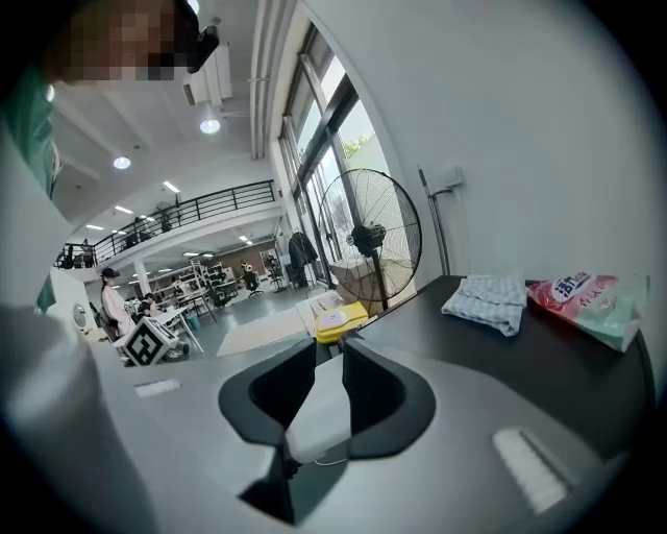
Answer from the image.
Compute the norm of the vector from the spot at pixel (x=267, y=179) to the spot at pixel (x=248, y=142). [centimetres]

~150.7 cm

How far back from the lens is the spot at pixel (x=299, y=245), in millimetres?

~3309 mm

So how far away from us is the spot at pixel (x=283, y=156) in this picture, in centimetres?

~376.6 cm

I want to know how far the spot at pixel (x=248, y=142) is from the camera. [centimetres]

~410.5 cm

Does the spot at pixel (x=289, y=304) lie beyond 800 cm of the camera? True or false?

false

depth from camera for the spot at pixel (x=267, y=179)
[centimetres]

~454.6 cm

